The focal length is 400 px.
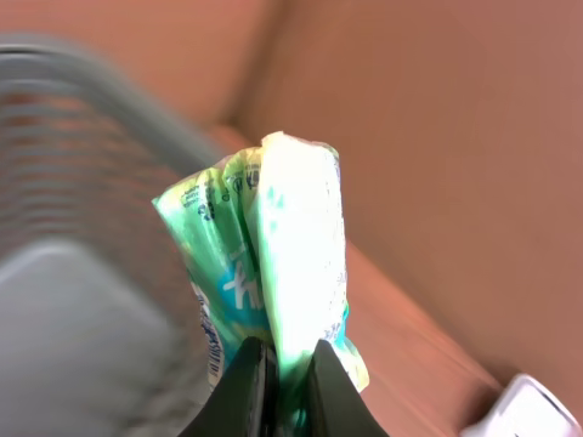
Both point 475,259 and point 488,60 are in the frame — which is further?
point 475,259

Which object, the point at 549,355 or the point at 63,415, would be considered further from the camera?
the point at 549,355

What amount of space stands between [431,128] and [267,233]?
529 millimetres

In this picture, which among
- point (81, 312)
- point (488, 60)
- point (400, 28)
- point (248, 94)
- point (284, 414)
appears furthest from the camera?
point (248, 94)

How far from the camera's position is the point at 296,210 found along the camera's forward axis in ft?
0.300

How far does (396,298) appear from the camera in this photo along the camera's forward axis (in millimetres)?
682

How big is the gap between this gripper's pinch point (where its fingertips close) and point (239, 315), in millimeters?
15

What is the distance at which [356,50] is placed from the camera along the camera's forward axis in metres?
0.579

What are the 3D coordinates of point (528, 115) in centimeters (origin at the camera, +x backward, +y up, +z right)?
(-47.1, 12.2, 28.2)

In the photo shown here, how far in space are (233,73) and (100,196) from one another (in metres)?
0.394

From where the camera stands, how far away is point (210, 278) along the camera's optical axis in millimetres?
102

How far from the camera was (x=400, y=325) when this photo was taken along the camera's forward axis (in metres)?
0.652

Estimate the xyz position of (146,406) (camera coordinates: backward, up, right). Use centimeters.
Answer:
(-41.0, -19.8, -15.3)

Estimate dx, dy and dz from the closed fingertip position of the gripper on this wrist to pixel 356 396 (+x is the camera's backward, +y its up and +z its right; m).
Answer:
(0.029, 0.004, 0.014)

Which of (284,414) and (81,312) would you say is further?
(81,312)

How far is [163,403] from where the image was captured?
41.1cm

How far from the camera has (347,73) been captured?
60.4cm

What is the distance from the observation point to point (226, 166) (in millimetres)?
102

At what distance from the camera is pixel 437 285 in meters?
0.667

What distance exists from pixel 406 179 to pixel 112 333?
463 mm

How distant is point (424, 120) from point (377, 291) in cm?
28.9

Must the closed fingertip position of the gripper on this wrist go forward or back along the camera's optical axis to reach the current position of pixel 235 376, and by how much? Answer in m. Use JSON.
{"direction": "back", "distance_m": 0.023}

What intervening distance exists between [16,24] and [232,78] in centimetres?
38.6

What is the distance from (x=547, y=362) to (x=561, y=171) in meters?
0.307

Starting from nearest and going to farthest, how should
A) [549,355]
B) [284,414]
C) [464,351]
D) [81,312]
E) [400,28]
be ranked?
[284,414]
[81,312]
[400,28]
[549,355]
[464,351]

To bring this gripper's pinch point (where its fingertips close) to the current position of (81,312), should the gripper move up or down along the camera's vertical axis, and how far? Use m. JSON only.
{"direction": "down", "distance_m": 0.072}

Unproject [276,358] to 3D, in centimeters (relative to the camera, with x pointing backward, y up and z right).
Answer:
(-8.6, -3.1, -0.3)
